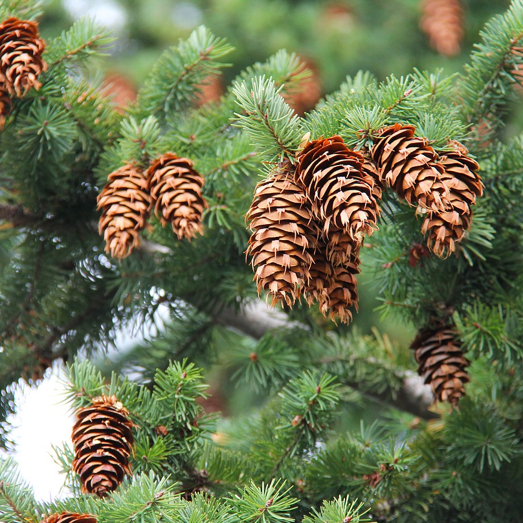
The scene depth at the cluster of pine cones seen at (348, 211) is 55.1 cm.
The segment joining the cluster of pine cones seen at (348, 211) and the cone on branch tip seen at (280, 236) has a length of 4.3 cm.
The camera is separated from the spot at pixel (44, 325) by 76.7 cm.
From where the picture was taken, the cone on branch tip seen at (280, 236) is about 57.2 cm away.
The distance from the camera to the spot at pixel (316, 258) is 59.1 cm.
